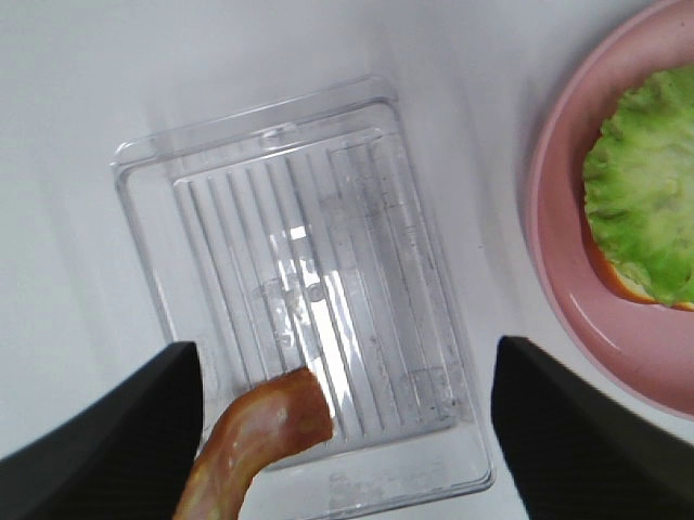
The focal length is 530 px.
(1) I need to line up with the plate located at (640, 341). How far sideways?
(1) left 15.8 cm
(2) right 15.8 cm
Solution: 2
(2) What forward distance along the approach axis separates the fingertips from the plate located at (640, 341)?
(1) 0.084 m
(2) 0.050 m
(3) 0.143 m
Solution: 3
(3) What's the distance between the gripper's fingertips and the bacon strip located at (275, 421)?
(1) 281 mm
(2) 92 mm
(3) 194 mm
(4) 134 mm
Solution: 3
